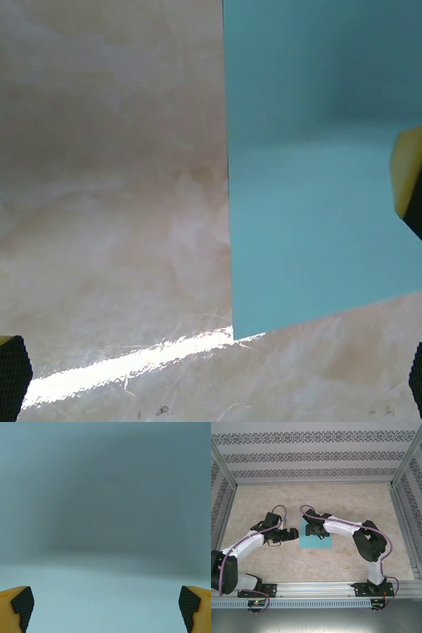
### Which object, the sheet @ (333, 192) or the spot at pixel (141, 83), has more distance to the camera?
the sheet @ (333, 192)

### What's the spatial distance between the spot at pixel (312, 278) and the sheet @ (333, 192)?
roughly 1.8 inches

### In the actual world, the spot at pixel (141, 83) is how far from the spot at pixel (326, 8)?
roughly 4.1 inches

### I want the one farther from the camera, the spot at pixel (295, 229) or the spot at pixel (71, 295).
the spot at pixel (295, 229)

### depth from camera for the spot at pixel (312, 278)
roughly 7.8 inches

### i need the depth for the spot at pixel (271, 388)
roughly 7.6 inches

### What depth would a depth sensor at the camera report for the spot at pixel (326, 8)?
roughly 7.4 inches

